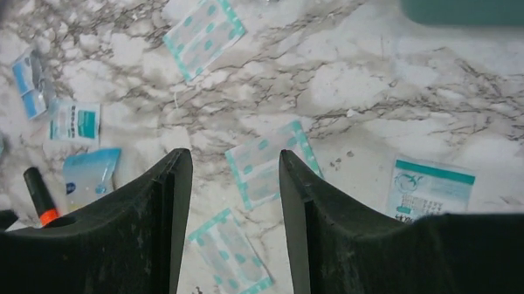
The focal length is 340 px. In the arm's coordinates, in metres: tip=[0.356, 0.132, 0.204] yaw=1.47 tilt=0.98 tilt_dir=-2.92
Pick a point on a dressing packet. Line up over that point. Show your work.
Dressing packet: pixel (74, 122)
Spot straight below the gripper: (330, 139)
Gap right in the image ≈ -0.343 m
Gap up in the image ≈ 0.022 m
Image right, in the arm's axes = (cos(yaw), sin(yaw)) = (cos(1.47), sin(1.47)) = (0.101, 0.995)
Image up, in the arm's axes = (-sin(yaw), cos(yaw)) = (-0.995, 0.101)
Move = gap right × image right + gap up × image up = -0.343 × (0.101, 0.995) + 0.022 × (-0.995, 0.101) = (-0.057, -0.339) m
Target = tip + move = (0.356, 0.132) + (-0.057, -0.339) = (0.299, -0.207) m
Distance to move = √((-0.057)² + (-0.339)²) = 0.344 m
Lined up before moving (within 0.02 m)? 0.344 ≥ 0.02, so no
